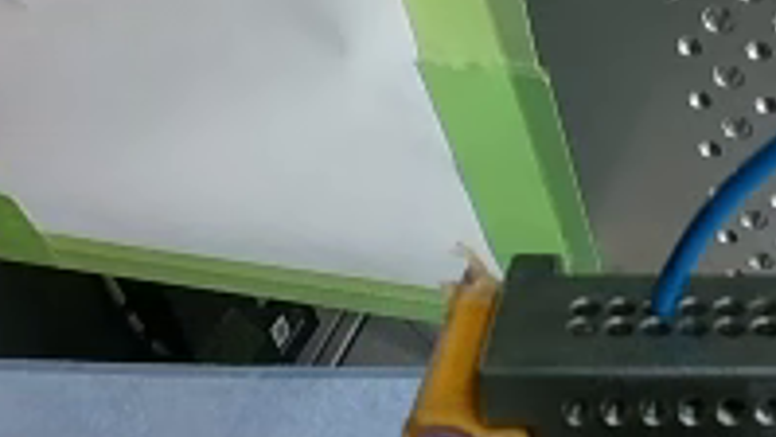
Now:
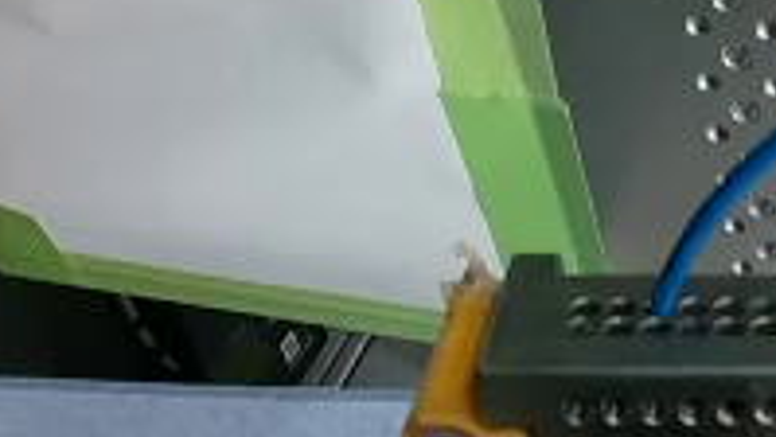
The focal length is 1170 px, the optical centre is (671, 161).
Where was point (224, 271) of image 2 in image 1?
[205, 250]
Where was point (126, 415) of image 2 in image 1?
[109, 397]
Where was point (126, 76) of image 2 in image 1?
[100, 51]
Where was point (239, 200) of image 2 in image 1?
[218, 177]
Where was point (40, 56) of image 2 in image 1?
[12, 32]
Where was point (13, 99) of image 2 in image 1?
out of view
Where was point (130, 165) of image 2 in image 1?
[107, 143]
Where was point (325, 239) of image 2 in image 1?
[306, 216]
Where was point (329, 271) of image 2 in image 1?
[311, 248]
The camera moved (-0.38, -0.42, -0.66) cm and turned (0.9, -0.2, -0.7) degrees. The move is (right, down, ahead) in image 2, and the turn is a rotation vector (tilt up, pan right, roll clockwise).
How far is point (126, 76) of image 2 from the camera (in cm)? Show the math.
Match in image 1: (100, 51)
Lens distortion: small
With the camera's turn undone = (100, 51) rotated by (-0.9, 0.2, 0.7) degrees = (107, 63)
Parallax in x = 107 - 126 = -19 px
Pixels from centre = 107 - 671 = -564 px
Depth = (focal length * move right - pixels from centre * move ahead) / parallax = (1170 * (-0.38) - (-564) * (-0.66)) / (-19) = (-444.6 - 372.24) / (-19) = -816.84 / (-19) = 43.0 cm
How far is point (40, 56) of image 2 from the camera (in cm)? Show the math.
Match in image 1: (12, 32)
Lens distortion: small
With the camera's turn undone = (12, 32) rotated by (-0.9, 0.2, 0.7) degrees = (20, 43)
Parallax in x = 20 - 40 = -20 px
Pixels from centre = 20 - 671 = -651 px
Depth = (focal length * move right - pixels from centre * move ahead) / parallax = (1170 * (-0.38) - (-651) * (-0.66)) / (-20) = (-444.6 - 429.66) / (-20) = -874.26 / (-20) = 43.7 cm
